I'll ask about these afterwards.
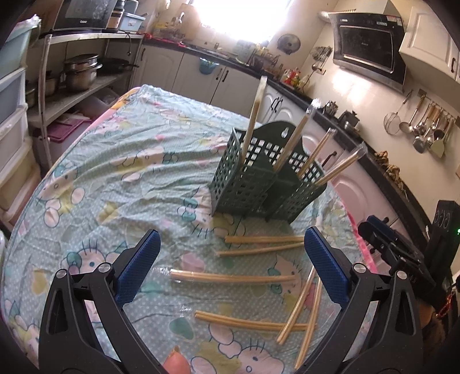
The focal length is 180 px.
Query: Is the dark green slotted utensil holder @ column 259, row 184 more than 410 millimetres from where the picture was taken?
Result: nope
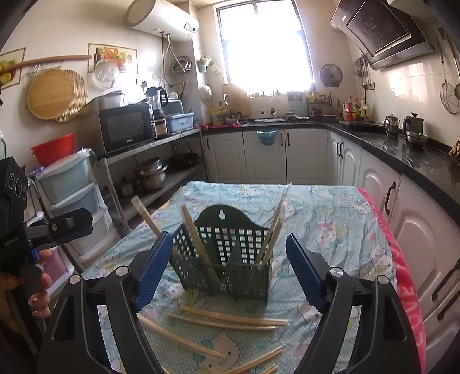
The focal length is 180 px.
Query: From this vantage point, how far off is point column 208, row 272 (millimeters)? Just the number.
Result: 273
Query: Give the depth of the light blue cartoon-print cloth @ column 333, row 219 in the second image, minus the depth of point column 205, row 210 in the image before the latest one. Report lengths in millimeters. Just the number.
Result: 162
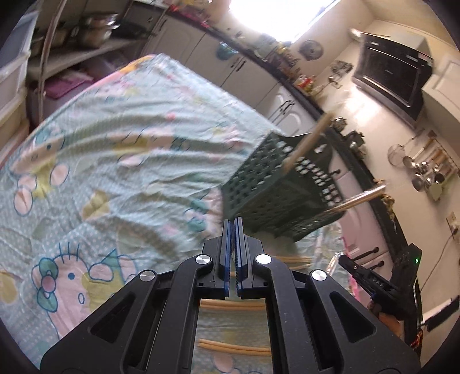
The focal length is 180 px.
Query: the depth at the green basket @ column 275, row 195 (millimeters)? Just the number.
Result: 201
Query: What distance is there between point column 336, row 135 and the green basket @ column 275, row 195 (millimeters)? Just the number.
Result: 761
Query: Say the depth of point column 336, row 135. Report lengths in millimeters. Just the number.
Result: 742
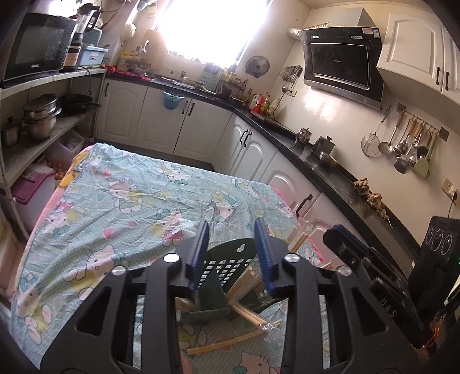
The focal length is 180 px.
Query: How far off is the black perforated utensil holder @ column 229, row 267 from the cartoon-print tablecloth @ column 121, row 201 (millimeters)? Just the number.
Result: 302
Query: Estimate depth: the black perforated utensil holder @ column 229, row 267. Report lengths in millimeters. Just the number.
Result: 252
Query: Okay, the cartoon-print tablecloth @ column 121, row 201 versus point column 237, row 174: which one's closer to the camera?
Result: cartoon-print tablecloth @ column 121, row 201
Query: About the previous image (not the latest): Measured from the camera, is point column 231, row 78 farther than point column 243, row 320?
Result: yep
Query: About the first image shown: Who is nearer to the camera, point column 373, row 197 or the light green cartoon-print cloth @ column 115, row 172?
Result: light green cartoon-print cloth @ column 115, row 172
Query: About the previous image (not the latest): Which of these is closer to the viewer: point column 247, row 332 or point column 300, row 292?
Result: point column 300, row 292
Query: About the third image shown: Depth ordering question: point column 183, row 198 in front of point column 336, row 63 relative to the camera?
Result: yep
